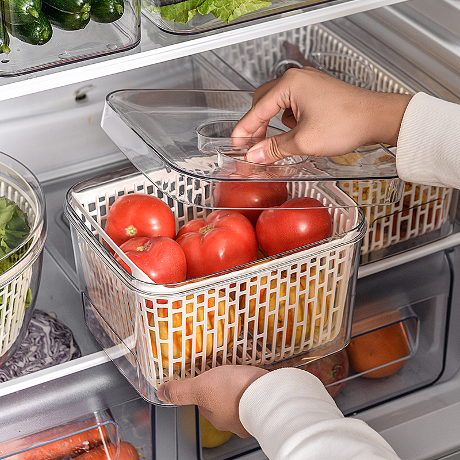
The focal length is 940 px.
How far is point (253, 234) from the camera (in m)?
0.975
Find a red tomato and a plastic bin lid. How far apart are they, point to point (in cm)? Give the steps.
Red tomato: pixel (217, 242), depth ~ 94.8 cm
Plastic bin lid: pixel (218, 158), depth ~ 92.8 cm
Difference in the image plane ~ 8.3 cm
Depth difference = 94.8 - 92.8 = 2.0 cm
Total distance = sqrt(difference in the image plane**2 + depth difference**2) = sqrt(8.3**2 + 2.0**2) = 8.5 cm
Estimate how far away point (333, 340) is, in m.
1.004
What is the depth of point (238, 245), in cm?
95.5
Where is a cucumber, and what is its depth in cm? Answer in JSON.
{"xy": [33, 31], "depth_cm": 83.4}
